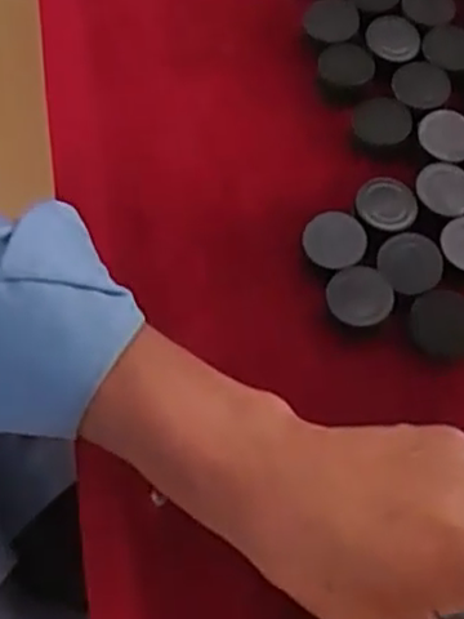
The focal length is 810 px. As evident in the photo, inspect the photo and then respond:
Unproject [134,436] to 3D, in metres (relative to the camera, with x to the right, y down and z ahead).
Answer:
(-0.039, 0.049, 0.331)

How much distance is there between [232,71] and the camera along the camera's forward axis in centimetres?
50.5

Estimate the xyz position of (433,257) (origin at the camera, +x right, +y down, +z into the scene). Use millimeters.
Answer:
(103, -28, 418)

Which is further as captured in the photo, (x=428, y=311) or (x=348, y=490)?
(x=428, y=311)

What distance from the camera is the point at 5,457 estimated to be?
0.478 meters

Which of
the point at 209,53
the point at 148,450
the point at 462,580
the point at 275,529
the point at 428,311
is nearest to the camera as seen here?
the point at 462,580

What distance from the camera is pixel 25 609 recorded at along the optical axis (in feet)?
1.644

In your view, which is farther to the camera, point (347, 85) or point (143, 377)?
point (347, 85)

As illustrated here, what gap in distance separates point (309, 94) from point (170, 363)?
0.699 feet

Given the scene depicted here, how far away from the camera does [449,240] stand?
0.419 metres

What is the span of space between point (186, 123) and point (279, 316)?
14.3 centimetres

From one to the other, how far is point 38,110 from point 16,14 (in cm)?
15.4

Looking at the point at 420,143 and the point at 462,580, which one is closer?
the point at 462,580

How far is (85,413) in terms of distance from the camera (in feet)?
1.123

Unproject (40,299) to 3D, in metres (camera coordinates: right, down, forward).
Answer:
(-0.081, -0.005, 0.346)

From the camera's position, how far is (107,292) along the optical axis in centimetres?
36.0

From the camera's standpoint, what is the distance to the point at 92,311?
350 millimetres

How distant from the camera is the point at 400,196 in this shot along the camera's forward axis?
0.433 metres

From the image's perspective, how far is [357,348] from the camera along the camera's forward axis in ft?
1.370

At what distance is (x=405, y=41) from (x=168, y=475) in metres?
0.297

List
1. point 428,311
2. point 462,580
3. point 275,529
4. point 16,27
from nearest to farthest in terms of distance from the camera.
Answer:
point 462,580 < point 275,529 < point 428,311 < point 16,27

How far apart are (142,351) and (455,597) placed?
148 mm

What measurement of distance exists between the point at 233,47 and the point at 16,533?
325mm
